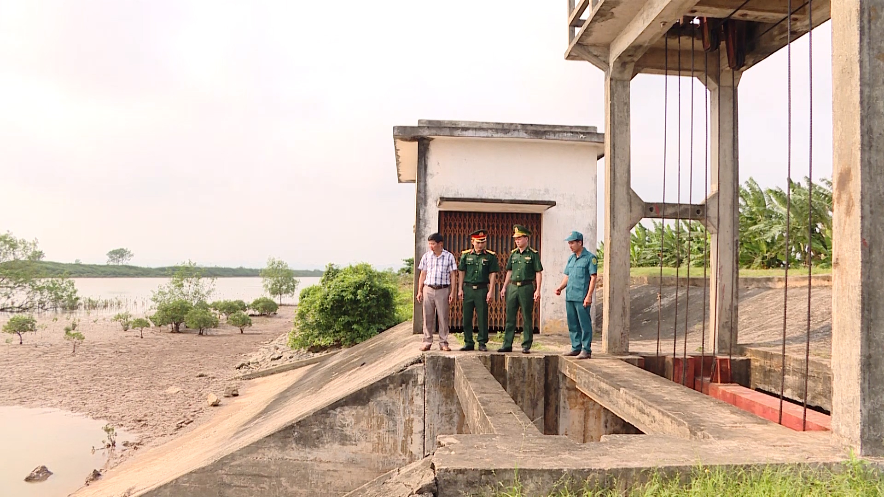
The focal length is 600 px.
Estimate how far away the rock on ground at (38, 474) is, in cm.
861.7
